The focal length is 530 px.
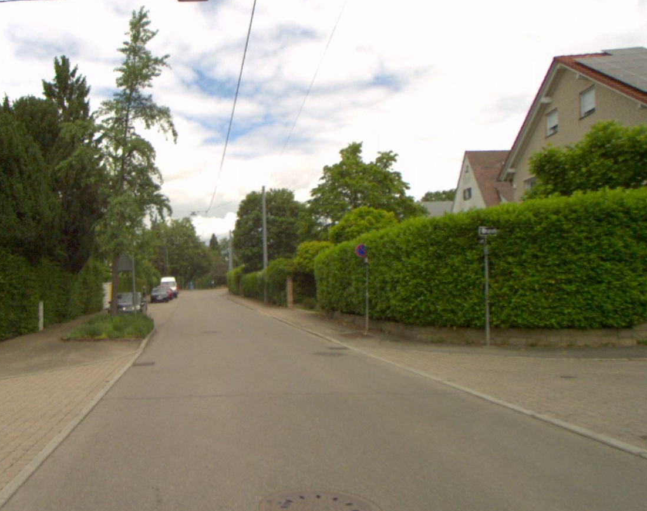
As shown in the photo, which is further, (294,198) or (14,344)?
(294,198)

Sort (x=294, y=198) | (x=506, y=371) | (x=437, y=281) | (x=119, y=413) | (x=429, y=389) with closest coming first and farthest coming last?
(x=119, y=413) < (x=429, y=389) < (x=506, y=371) < (x=437, y=281) < (x=294, y=198)

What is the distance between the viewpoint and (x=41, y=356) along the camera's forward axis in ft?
42.0

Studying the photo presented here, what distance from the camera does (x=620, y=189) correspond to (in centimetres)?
1357

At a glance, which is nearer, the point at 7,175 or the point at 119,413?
the point at 119,413

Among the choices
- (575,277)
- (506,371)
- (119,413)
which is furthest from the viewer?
(575,277)

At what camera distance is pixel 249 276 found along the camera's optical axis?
52443 mm

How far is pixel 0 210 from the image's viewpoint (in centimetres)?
1433

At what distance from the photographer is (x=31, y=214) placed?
622 inches

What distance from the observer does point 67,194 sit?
70.0 feet

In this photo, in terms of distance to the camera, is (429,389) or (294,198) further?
(294,198)

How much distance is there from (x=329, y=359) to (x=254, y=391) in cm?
410

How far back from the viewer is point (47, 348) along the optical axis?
552 inches

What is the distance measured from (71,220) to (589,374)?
19.0 meters

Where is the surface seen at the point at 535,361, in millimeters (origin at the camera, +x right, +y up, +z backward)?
(3993, -2183, -11952)

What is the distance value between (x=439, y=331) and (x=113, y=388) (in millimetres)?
8942

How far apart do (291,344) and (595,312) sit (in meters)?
6.91

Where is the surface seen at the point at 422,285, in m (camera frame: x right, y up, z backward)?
(2.34, -0.82, -14.98)

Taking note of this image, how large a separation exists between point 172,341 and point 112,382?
7.09 m

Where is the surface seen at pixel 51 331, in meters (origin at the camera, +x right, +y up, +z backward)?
(-10.65, -2.90, -18.89)

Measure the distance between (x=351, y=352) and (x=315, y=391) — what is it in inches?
207

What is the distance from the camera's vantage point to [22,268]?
15905 mm

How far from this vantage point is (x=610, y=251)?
13267 millimetres
